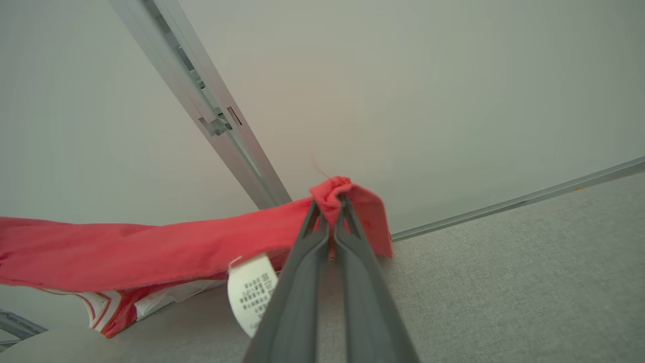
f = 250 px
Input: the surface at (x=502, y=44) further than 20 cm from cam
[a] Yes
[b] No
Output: a
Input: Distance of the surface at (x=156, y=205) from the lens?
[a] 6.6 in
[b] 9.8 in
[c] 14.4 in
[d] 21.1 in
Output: d
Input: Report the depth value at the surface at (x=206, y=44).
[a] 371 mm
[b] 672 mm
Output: a
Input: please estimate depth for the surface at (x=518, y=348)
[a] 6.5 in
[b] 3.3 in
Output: a
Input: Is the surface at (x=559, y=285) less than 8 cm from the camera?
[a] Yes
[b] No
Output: b
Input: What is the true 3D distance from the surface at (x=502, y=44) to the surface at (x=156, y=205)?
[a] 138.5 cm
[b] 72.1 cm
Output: b
